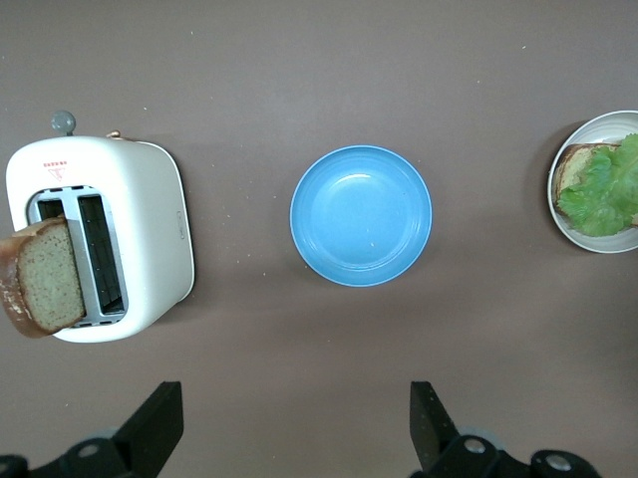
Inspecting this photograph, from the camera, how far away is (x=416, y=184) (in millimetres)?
537

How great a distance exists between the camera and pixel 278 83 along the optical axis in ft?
1.74

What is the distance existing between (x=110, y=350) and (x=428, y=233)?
1.680 ft

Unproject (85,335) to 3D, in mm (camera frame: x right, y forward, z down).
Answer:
(-258, 417, 100)

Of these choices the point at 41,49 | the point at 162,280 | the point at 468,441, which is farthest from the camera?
the point at 41,49

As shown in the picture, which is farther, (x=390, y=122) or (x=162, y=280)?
(x=390, y=122)

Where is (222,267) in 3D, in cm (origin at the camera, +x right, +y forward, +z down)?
(-14.7, 57.3, 3.6)

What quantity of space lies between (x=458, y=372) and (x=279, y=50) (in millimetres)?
548

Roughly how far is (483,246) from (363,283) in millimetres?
190

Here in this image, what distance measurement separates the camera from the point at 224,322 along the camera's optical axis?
58.7 centimetres

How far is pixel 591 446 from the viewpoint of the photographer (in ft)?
2.08

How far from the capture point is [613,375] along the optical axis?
613 millimetres

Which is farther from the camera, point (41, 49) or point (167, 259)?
point (41, 49)

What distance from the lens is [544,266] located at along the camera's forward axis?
1.907 feet

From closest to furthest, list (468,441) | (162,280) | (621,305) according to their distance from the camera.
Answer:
1. (468,441)
2. (162,280)
3. (621,305)

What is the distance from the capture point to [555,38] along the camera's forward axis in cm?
52.6

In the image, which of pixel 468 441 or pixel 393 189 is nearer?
pixel 468 441

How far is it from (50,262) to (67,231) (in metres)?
0.04

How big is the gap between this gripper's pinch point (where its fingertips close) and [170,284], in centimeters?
35.9

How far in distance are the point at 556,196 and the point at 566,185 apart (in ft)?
0.06

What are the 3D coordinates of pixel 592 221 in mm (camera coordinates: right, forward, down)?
(383, 542, -31)

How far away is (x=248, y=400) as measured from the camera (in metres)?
0.61

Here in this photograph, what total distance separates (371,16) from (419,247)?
1.058ft

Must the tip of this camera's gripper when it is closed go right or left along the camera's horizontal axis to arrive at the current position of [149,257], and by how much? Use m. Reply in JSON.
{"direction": "left", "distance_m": 0.179}

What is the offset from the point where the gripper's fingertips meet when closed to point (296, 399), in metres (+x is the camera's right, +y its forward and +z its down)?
(-0.030, 0.447, 0.187)

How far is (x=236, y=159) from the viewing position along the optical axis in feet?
1.79

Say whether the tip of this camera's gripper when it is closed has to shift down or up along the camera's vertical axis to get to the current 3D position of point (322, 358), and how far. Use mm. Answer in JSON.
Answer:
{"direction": "down", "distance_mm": 116}
